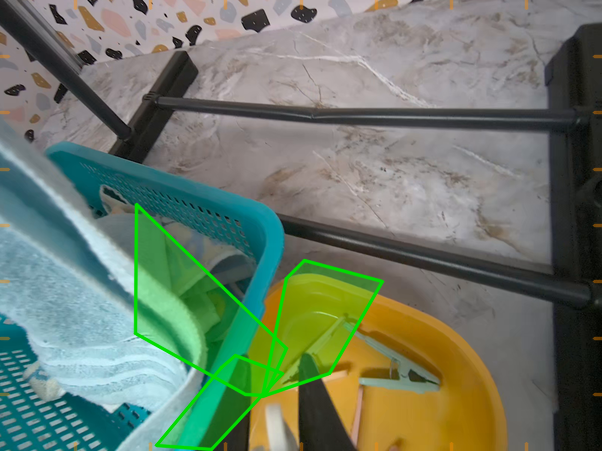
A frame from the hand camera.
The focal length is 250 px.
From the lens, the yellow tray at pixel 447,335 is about 16.7cm away.
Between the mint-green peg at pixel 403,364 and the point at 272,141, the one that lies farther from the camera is the point at 272,141.
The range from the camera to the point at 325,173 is 31.8cm.
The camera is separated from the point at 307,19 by 48.8cm.
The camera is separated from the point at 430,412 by 20.3cm.
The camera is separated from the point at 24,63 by 52.9cm.
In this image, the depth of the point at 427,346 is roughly 20.0cm.
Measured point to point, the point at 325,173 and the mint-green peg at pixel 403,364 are 20.2cm apart.
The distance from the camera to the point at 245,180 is 33.8cm.
